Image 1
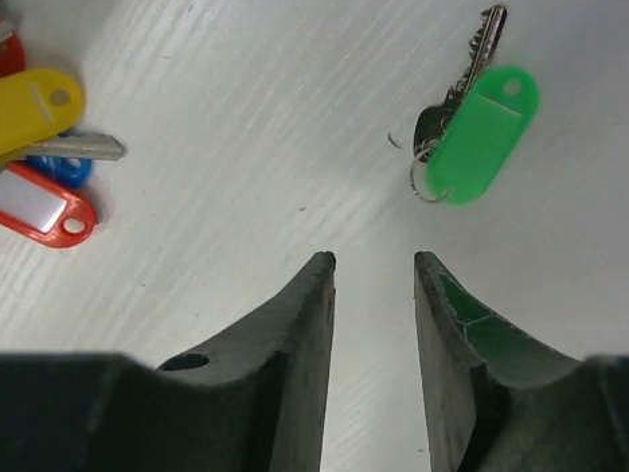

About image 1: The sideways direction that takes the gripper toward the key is right.
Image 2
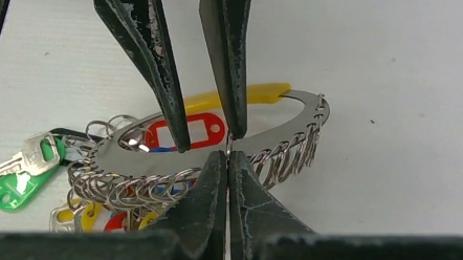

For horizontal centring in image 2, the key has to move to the right.
